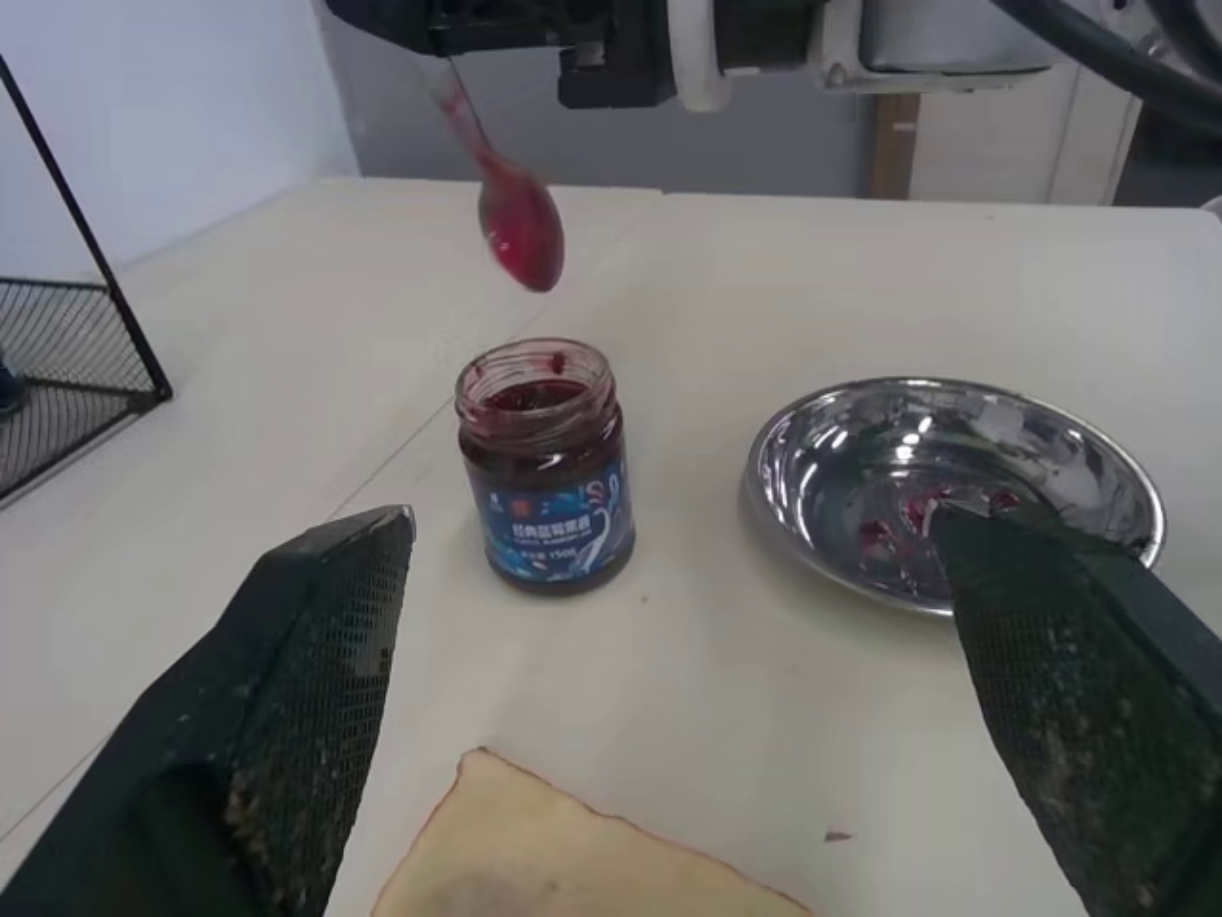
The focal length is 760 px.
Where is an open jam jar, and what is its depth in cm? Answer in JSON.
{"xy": [545, 465], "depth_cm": 23.2}
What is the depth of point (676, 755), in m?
0.215
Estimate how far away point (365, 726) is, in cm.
8.2
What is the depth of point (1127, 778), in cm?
6.5
